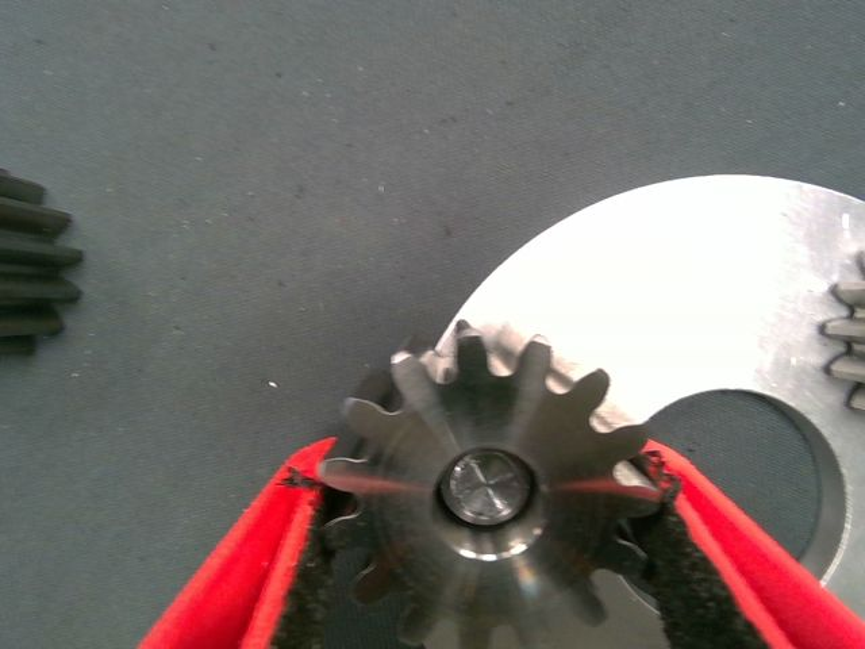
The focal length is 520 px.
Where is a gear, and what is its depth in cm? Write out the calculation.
Location: (491, 490)
Edges: (367, 545), (639, 426)
Span in the image = √((639 - 367)² + (545 - 426)²) = 297 px
Actual span ≈ 4.3 cm
Distance = focal length × actual span / span in the image = 520 × 4.3 / 297 = 7.5 cm
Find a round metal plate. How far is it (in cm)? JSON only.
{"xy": [685, 287], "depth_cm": 10.7}
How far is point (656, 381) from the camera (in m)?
0.11
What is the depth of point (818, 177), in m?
0.11
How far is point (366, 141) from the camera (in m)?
0.11
